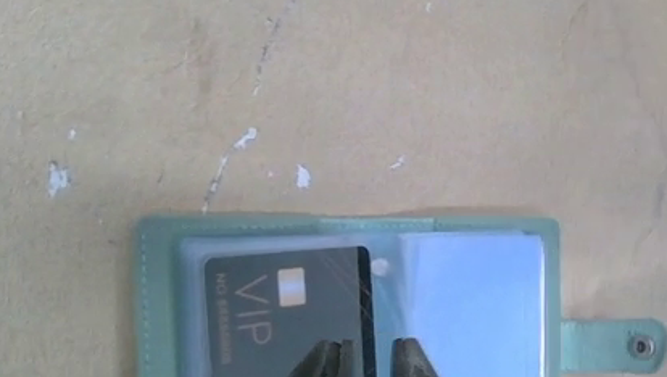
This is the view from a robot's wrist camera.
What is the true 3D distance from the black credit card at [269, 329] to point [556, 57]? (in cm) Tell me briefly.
~16.9 cm

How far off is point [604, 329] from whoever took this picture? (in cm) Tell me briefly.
Approximately 27.3 cm.

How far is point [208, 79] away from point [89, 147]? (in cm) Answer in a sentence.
My estimate is 3.9 cm.

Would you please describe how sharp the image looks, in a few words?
Slightly soft and blurry

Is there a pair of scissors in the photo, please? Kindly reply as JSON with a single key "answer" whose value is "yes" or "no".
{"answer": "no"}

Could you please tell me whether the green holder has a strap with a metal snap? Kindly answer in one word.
Yes

